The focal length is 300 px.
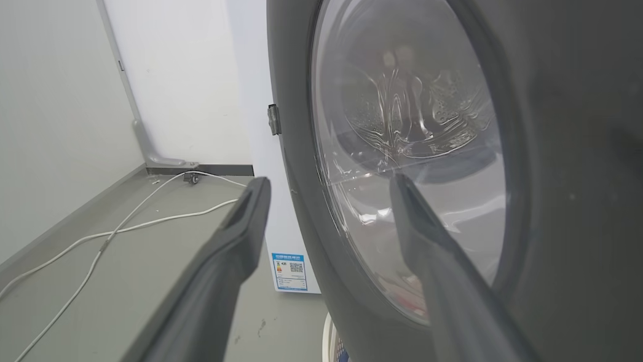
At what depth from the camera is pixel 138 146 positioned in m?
1.24

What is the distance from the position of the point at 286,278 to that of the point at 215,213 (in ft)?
1.58

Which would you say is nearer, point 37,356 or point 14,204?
point 37,356

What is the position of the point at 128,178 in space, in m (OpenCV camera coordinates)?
(-0.738, -0.012, 1.197)

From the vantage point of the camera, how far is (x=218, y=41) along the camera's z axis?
1.02 metres

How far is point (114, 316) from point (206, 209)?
0.43 metres

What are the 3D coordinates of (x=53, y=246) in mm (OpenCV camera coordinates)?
(-795, 194, 929)

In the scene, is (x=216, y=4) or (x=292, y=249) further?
(x=216, y=4)

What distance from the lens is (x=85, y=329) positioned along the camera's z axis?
713 millimetres

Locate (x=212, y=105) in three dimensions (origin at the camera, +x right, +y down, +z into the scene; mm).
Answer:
(-410, -284, 1145)

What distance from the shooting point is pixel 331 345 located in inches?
18.44

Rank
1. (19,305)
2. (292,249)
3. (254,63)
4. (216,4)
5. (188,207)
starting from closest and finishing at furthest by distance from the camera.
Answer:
(254,63)
(292,249)
(19,305)
(216,4)
(188,207)

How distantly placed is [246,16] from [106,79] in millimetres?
914

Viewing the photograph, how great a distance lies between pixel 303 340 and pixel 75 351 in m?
0.48

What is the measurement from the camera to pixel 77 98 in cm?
95.7

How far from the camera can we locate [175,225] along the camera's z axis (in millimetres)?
1027

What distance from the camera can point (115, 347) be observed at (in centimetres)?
66.6

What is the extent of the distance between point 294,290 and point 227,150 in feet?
2.38

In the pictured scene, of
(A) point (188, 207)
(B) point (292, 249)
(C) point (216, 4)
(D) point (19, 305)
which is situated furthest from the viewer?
(A) point (188, 207)

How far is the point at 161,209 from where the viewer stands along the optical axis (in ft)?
3.67

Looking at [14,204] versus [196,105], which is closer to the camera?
[14,204]

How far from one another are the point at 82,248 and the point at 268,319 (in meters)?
0.67

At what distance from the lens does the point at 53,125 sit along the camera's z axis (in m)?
0.89
